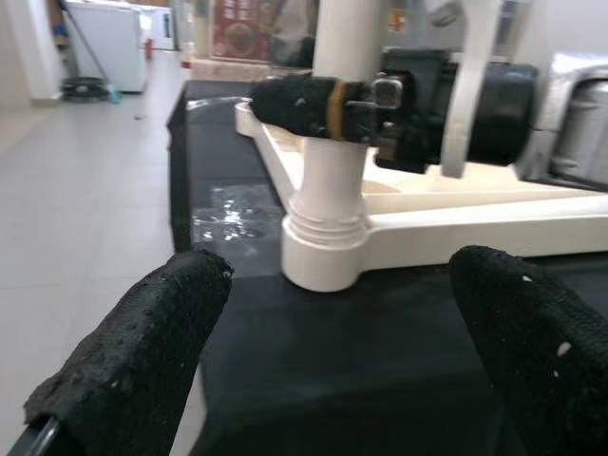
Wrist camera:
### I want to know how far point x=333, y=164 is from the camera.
23.0 centimeters.

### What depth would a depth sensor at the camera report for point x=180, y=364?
7.2 centimeters.

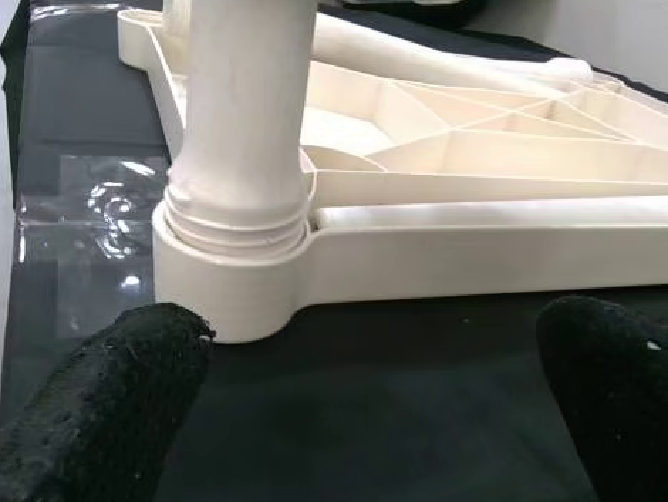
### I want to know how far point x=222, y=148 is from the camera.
20.1 centimeters.

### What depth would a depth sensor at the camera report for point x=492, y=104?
48.1 centimeters.

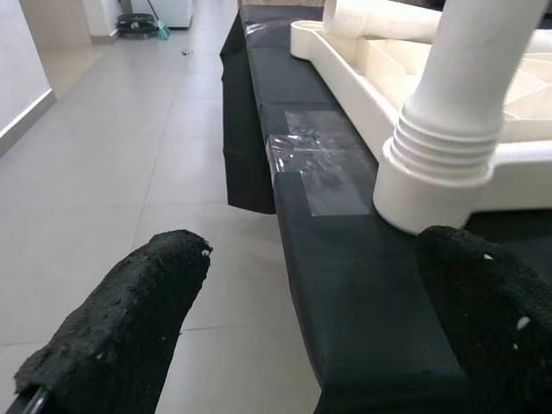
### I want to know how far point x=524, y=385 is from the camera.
6.2 centimeters.

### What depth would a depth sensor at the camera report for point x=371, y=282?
18.9 centimeters.

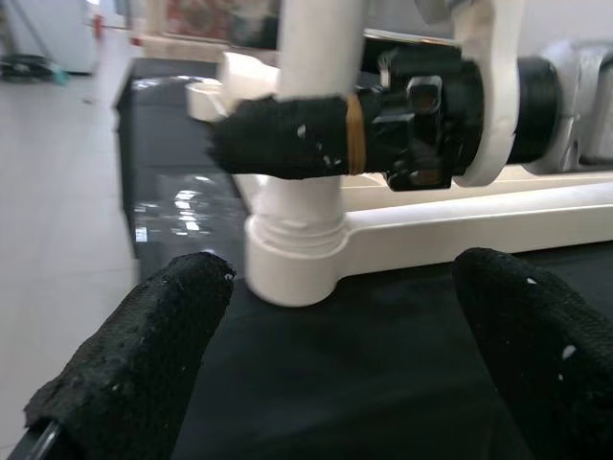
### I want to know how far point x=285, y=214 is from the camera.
22.0 centimeters.

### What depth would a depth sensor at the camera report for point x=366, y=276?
28.1 centimeters.

